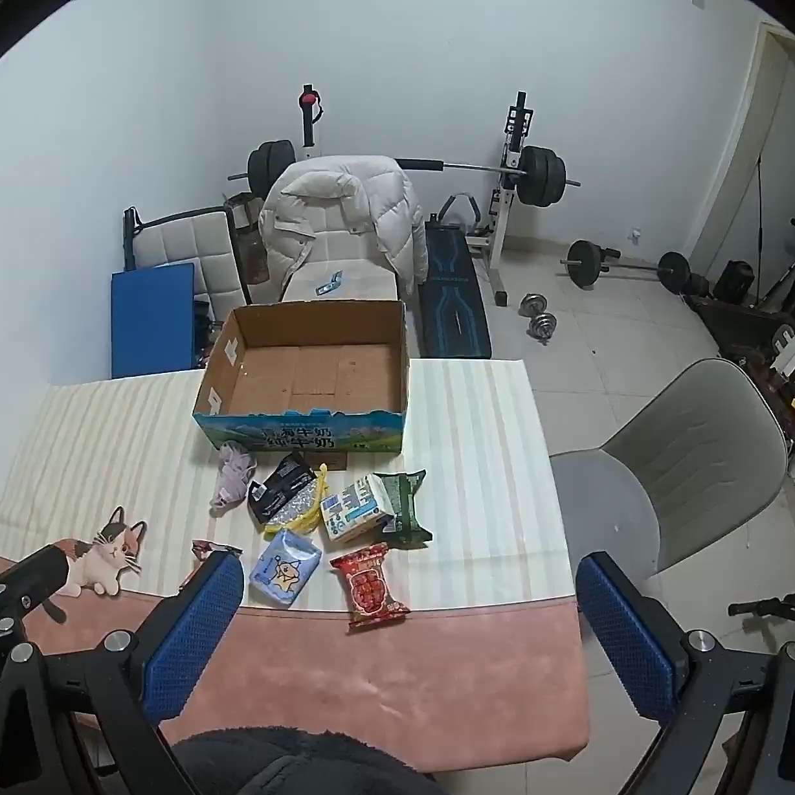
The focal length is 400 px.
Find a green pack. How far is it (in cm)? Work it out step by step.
Position in the image: (404, 509)
Edge pixels: (401, 473), (407, 550)
Size in the image = √((407 - 401)² + (550 - 473)²) = 77 px
Physical size ≈ 11.3 cm
Depth = focal length × physical size / size in the image = 400 × 11.3 / 77 = 58.7 cm
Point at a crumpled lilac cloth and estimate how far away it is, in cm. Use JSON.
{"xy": [233, 475], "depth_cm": 57.8}
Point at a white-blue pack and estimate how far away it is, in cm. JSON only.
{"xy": [350, 509], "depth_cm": 53.5}
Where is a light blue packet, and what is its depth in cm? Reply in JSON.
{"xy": [284, 569], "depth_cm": 50.8}
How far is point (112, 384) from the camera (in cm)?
71.7
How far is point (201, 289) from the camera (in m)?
1.134
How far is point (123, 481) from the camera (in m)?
0.595
